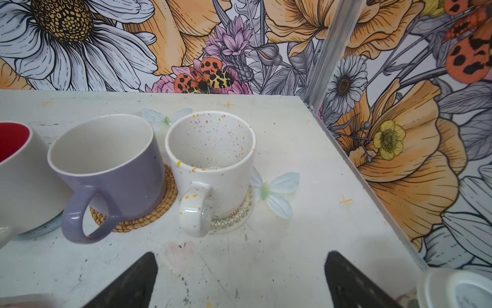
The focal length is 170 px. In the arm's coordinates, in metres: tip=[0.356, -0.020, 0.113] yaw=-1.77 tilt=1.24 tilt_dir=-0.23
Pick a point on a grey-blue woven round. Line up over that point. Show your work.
Grey-blue woven round: pixel (42, 230)
Spot straight below the gripper: (234, 296)
Offset right in the picture ≈ -0.216 m
Offset up in the picture ≈ 0.051 m
Picture right, in the arm's axes = (cos(yaw), sin(yaw)) = (cos(-1.77), sin(-1.77)) = (-0.198, -0.980)
Picture up, in the arm's axes = (-sin(yaw), cos(yaw)) = (0.980, -0.198)
Move = offset right × picture right + offset up × picture up = -0.216 × (-0.198, -0.980) + 0.051 × (0.980, -0.198) = (0.093, 0.202) m
Target = tip + move = (0.356, -0.020) + (0.093, 0.202) = (0.449, 0.182) m
Distance to move = √(0.093² + 0.202²) = 0.222 m
Lined up already (within 0.02 m)? 0.222 ≥ 0.02, so no
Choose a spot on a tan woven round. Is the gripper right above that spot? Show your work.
Tan woven round: pixel (159, 210)
Spot straight below the gripper: (234, 296)
Offset right in the picture ≈ -0.099 m
Offset up in the picture ≈ 0.081 m
Picture right, in the arm's axes = (cos(yaw), sin(yaw)) = (cos(-1.77), sin(-1.77)) = (-0.198, -0.980)
Picture up, in the arm's axes = (-sin(yaw), cos(yaw)) = (0.980, -0.198)
Move = offset right × picture right + offset up × picture up = -0.099 × (-0.198, -0.980) + 0.081 × (0.980, -0.198) = (0.099, 0.081) m
Target = tip + move = (0.356, -0.020) + (0.099, 0.081) = (0.455, 0.061) m
Distance to move = √(0.099² + 0.081²) = 0.128 m
Lined up (within 0.02 m)? 0.128 ≥ 0.02, so no
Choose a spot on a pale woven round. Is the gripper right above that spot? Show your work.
Pale woven round: pixel (234, 218)
Spot straight below the gripper: (234, 296)
Offset right in the picture ≈ -0.003 m
Offset up in the picture ≈ 0.076 m
Picture right, in the arm's axes = (cos(yaw), sin(yaw)) = (cos(-1.77), sin(-1.77)) = (-0.198, -0.980)
Picture up, in the arm's axes = (-sin(yaw), cos(yaw)) = (0.980, -0.198)
Move = offset right × picture right + offset up × picture up = -0.003 × (-0.198, -0.980) + 0.076 × (0.980, -0.198) = (0.075, -0.012) m
Target = tip + move = (0.356, -0.020) + (0.075, -0.012) = (0.431, -0.032) m
Distance to move = √(0.075² + (-0.012)²) = 0.076 m
Lined up (within 0.02 m)? 0.076 ≥ 0.02, so no
